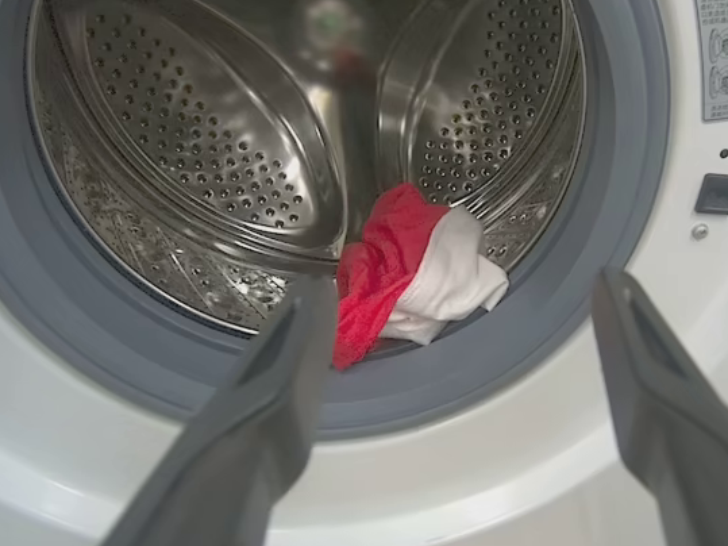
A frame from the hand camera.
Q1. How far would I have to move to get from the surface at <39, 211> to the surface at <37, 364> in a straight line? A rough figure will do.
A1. It's about 75 mm.

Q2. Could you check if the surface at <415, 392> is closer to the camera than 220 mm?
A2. no

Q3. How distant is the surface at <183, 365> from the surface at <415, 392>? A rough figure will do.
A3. Somewhere around 126 mm.

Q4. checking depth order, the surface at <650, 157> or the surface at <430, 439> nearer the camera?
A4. the surface at <650, 157>

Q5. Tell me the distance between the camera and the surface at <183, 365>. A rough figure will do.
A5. The surface at <183, 365> sits about 380 mm away.

